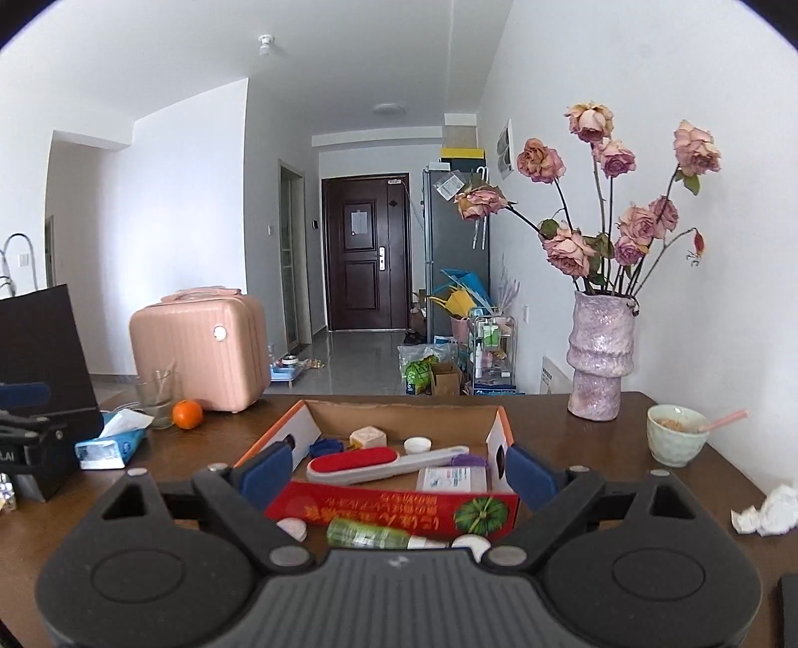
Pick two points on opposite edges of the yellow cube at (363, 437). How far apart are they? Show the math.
Real size ~ 5.6 cm
Opposite edges: (349, 439), (386, 435)
Size in pixels = sqrt((386 - 349)**2 + (439 - 435)**2) = 37 px
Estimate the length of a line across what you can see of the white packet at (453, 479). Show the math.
Real size ~ 8.0 cm
Opposite edges: (417, 479), (487, 479)
Size in pixels = 487 - 417 = 70 px
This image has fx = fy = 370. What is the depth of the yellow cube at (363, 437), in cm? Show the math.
Distance = focal length * real size / size in pixels = 370 * 5.6 / 37 = 56.0 cm
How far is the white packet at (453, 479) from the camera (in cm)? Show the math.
Distance = focal length * real size / size in pixels = 370 * 8.0 / 70 = 42.3 cm
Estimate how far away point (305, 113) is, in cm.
318.7
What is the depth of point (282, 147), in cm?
309.0
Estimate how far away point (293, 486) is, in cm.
37.1
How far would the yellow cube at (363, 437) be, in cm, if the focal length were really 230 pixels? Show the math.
Distance = focal length * real size / size in pixels = 230 * 5.6 / 37 = 34.8 cm
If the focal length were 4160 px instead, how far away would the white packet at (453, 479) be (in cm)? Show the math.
Distance = focal length * real size / size in pixels = 4160 * 8.0 / 70 = 475.4 cm
